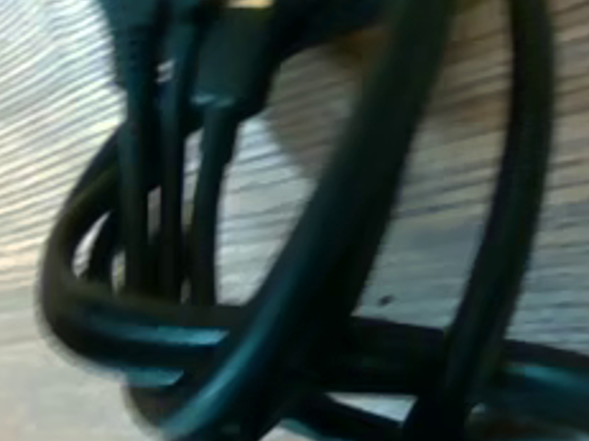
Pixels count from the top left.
### Estimate the depth separation of the point at (x=39, y=103) relative to the point at (x=164, y=182). A rough figure will do. Write numbers in words.
nine centimetres

### What's the range from the camera to the point at (x=136, y=36)? A rough figure will do. Write numbers in words.
fourteen centimetres

### Which one is deeper in the image, the point at (x=335, y=332) or the point at (x=302, y=197)?
the point at (x=302, y=197)

### the depth at the point at (x=562, y=327)? A rough figure will do. Write numbers in words.
fourteen centimetres

